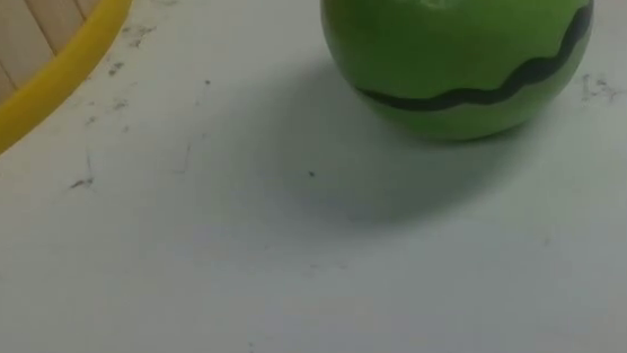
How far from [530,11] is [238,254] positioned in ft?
0.35

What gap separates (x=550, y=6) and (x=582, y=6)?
0.049ft

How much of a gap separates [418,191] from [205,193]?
0.07m

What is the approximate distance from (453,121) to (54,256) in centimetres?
12.4

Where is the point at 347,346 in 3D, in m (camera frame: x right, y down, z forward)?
(0.009, 0.043, 0.263)

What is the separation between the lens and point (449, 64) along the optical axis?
25.7 cm

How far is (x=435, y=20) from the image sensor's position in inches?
9.91

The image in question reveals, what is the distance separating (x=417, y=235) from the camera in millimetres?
282

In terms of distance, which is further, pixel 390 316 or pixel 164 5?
pixel 164 5

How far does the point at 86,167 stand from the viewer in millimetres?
332

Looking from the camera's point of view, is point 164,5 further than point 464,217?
Yes

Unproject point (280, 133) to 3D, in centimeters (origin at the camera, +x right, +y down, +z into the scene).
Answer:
(-1.0, -1.3, 32.2)

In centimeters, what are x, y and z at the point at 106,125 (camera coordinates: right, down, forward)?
(-6.8, -1.7, 34.4)

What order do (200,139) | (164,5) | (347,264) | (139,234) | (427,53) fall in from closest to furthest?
1. (427,53)
2. (347,264)
3. (139,234)
4. (200,139)
5. (164,5)

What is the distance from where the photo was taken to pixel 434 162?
29.8cm

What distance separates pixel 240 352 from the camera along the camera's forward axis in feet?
0.89

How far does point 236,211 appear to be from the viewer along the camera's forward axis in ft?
1.00

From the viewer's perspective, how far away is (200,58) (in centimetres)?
35.6

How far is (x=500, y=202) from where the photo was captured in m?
0.28

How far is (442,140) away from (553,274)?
5.9 centimetres

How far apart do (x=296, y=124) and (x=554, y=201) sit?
87 millimetres

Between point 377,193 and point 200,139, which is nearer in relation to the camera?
point 377,193

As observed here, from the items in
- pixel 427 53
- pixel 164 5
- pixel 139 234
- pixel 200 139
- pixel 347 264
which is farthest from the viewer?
pixel 164 5
